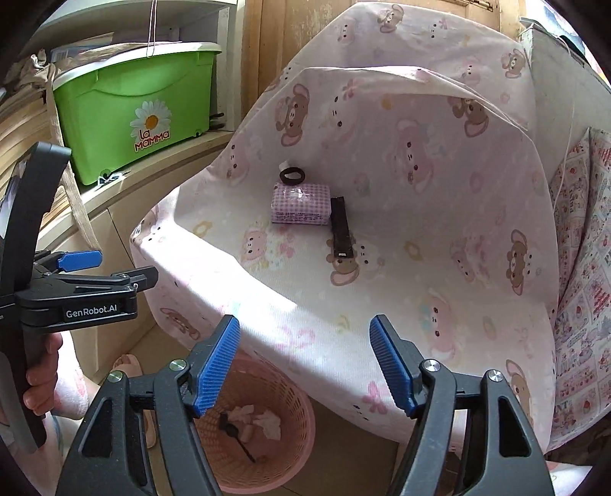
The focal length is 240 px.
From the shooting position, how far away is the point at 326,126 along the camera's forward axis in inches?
10.09

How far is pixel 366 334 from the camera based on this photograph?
18.6 cm

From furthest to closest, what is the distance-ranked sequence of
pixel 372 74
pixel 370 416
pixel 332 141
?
pixel 332 141
pixel 372 74
pixel 370 416

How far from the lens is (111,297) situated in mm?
103

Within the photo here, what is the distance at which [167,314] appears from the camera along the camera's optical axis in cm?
36.1

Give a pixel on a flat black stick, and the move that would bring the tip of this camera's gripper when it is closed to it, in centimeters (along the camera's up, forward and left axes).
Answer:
(340, 229), offset (7.0, 14.7, -4.0)

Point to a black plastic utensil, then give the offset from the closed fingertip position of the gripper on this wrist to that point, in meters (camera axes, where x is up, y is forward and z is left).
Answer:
(235,433), offset (-0.374, 0.285, 0.164)

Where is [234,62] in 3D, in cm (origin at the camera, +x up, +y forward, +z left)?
(51.7, 44.0, 18.9)

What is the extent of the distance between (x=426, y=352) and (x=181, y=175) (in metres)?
0.599

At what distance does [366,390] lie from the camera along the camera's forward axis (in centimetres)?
14.8

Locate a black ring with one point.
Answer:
(292, 176)

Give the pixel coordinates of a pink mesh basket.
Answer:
[296, 405]

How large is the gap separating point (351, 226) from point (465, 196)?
0.506 ft

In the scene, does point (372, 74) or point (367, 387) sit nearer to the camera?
point (367, 387)

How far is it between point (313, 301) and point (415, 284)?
0.112 meters

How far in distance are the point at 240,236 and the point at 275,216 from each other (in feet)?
0.161

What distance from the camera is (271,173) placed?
328 mm

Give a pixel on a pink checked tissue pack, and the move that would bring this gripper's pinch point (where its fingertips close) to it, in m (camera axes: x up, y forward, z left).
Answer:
[302, 206], offset (0.097, 0.148, 0.005)

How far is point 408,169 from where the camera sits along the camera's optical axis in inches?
9.82

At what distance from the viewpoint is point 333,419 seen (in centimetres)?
45.3

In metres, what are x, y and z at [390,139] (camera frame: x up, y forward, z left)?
(0.143, 0.245, -0.103)

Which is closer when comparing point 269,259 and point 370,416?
point 370,416
